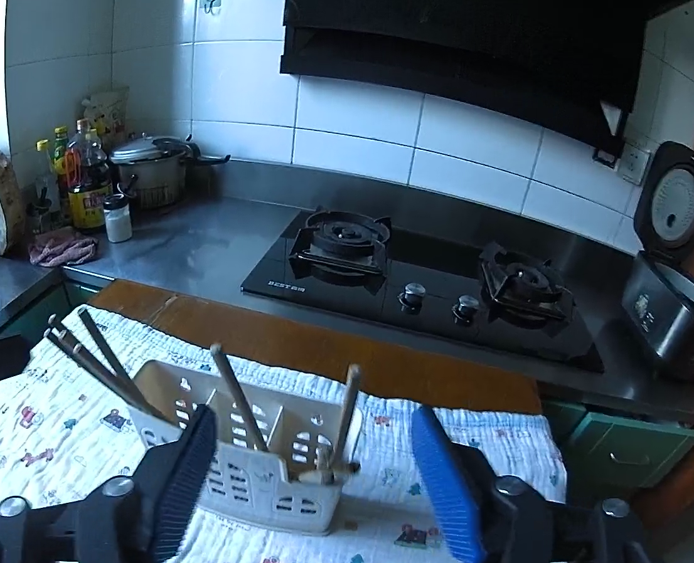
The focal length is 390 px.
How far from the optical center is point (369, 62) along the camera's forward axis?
82.8 cm

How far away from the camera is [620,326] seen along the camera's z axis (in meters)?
0.801

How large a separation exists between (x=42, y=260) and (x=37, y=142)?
329 millimetres

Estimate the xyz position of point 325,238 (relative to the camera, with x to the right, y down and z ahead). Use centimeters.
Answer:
(-4.4, -9.2, 82.5)

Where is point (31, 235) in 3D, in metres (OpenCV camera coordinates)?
(-0.763, -0.134, 0.709)

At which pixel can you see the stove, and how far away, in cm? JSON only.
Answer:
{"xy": [411, 289], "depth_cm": 72.6}

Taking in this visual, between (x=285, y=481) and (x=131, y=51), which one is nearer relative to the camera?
(x=285, y=481)

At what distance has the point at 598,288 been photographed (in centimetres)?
96.7

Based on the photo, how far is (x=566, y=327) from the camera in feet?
2.481

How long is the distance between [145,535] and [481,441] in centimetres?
47.6

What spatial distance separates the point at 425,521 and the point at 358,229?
0.655 m

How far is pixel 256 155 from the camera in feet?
3.459

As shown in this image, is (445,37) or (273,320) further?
(445,37)

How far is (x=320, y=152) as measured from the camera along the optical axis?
102.3 cm

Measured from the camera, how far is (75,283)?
699mm

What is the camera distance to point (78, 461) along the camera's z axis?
326mm

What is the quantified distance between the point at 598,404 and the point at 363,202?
76.0 cm

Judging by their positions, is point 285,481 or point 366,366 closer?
point 285,481
